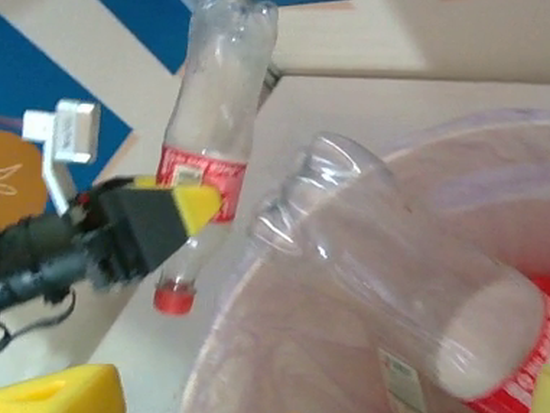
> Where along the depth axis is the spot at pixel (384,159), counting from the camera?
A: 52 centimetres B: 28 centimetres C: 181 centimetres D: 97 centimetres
B
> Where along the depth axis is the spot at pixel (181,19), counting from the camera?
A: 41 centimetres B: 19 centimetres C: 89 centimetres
C
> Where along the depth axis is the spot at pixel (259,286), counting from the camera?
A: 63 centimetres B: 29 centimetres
B
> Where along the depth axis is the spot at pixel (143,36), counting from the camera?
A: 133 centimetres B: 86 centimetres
B
